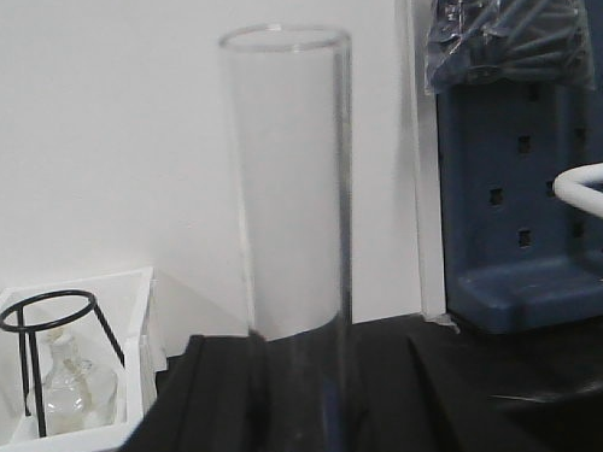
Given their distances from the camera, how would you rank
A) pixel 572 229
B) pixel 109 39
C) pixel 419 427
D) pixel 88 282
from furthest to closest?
pixel 572 229, pixel 88 282, pixel 109 39, pixel 419 427

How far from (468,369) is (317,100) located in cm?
56.5

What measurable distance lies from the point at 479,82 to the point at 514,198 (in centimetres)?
16.8

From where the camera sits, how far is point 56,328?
52.2 cm

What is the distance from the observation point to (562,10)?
578 millimetres

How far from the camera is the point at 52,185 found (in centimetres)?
62.6

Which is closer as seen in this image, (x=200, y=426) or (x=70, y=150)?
(x=200, y=426)

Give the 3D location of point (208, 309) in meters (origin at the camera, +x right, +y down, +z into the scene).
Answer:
(-0.109, 0.097, 0.692)

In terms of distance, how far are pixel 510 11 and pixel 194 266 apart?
42.4cm

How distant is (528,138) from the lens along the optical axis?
674mm

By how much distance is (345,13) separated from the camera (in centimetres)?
63.3

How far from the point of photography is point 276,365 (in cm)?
10.2

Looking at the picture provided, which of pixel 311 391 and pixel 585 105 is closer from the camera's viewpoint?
pixel 311 391

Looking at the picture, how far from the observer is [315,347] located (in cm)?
10.1

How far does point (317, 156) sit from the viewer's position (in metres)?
0.093

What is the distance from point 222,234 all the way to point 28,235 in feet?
0.670

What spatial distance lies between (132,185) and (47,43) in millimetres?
161

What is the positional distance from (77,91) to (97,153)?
0.216ft

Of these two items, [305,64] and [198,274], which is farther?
[198,274]

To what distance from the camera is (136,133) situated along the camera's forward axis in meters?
0.626

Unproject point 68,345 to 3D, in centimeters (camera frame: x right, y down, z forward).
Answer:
(-20.9, 10.7, 53.5)

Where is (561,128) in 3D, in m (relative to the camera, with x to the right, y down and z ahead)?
(0.296, -0.111, 0.678)

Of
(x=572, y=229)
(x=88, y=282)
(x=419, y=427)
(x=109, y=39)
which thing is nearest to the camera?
(x=419, y=427)
